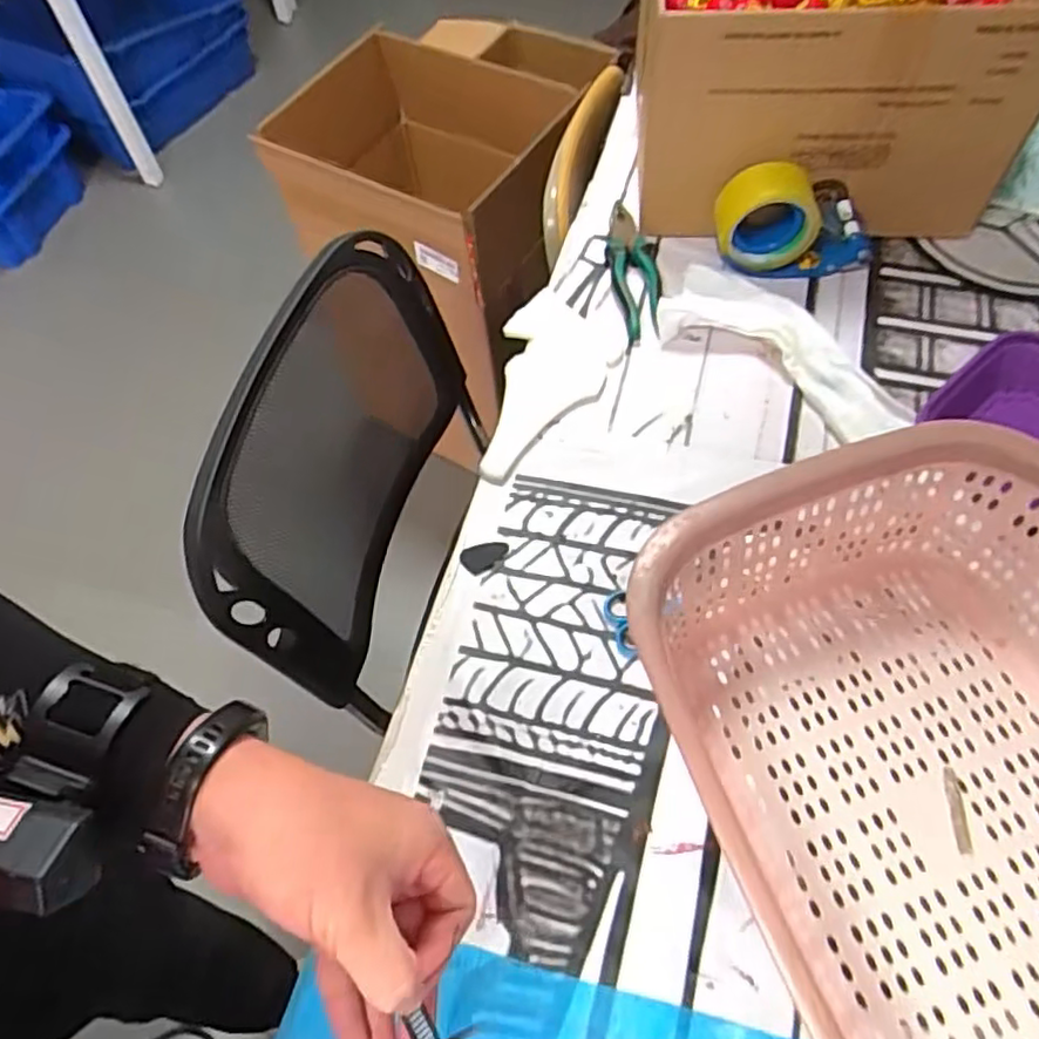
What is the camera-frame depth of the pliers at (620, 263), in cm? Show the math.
Edges: (611, 211), (640, 337)
True size parallel to the image plane ≈ 13.9 cm
Size in pixels = √((640 - 611)² + (337 - 211)²) = 129 px
Focal length ≈ 740 px
Depth = focal length · true size / size in pixels = 740 · 13.9 / 129 = 79.7 cm
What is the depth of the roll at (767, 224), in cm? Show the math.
Edges: (768, 161), (768, 273)
True size parallel to the image plane ≈ 11.7 cm
Size in pixels = 273 - 161 = 112 px
Depth = focal length · true size / size in pixels = 740 · 11.7 / 112 = 77.3 cm
